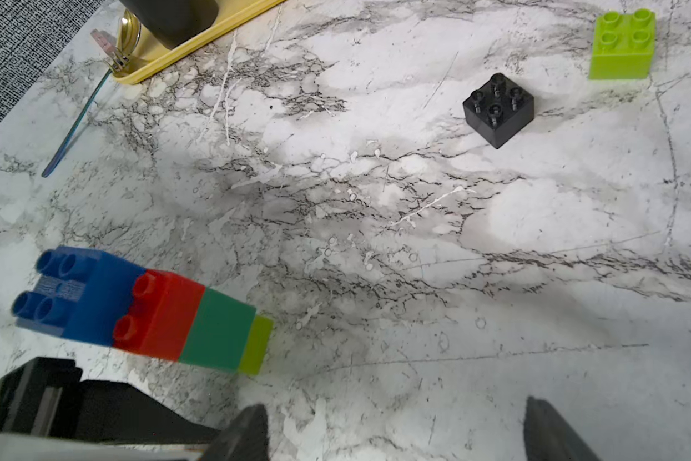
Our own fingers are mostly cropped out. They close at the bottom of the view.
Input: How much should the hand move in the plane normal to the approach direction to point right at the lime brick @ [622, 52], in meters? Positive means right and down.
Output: (0.134, -0.071)
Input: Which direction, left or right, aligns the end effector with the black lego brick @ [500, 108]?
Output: right
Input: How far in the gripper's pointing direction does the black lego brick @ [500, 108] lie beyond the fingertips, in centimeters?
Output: 17.1
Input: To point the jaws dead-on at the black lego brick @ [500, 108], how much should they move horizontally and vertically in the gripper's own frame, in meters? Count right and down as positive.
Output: (0.064, -0.041)
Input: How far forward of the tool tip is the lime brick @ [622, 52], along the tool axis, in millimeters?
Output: 177
